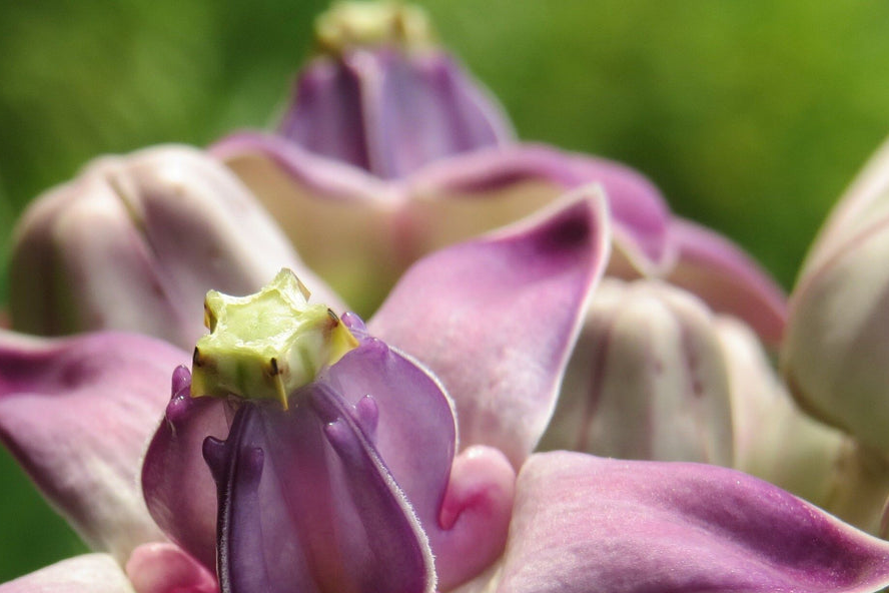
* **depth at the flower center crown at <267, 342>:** 8.7 cm.
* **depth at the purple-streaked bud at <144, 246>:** 10.7 cm.
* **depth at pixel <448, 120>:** 12.6 cm.
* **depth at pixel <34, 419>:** 9.7 cm.
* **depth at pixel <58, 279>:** 10.8 cm.
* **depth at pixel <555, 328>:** 9.7 cm.
